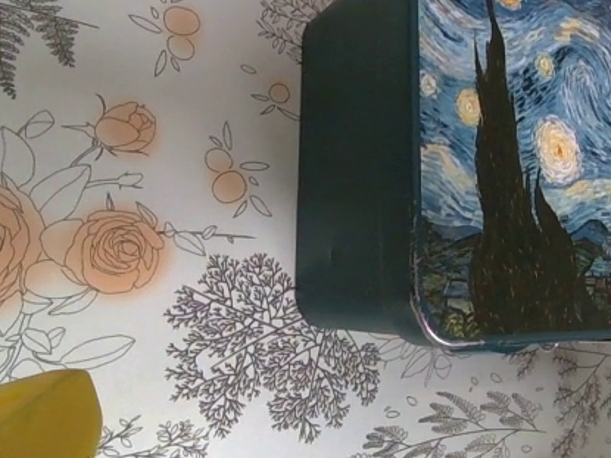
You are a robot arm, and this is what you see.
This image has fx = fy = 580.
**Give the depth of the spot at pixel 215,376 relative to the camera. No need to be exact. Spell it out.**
One hundred ninety-eight millimetres

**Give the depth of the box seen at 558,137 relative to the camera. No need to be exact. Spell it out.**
One hundred eighty millimetres

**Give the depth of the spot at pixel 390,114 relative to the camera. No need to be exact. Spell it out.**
One hundred sixty-one millimetres

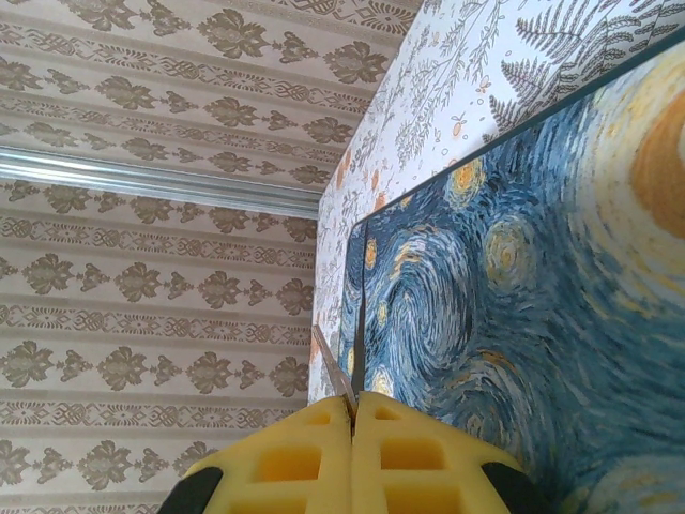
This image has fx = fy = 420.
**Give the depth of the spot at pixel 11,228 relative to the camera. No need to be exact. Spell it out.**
Six hundred eighty millimetres

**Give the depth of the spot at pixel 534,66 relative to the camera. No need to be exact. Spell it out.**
One hundred ninety-seven millimetres

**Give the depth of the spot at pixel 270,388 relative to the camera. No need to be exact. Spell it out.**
Seven hundred nineteen millimetres

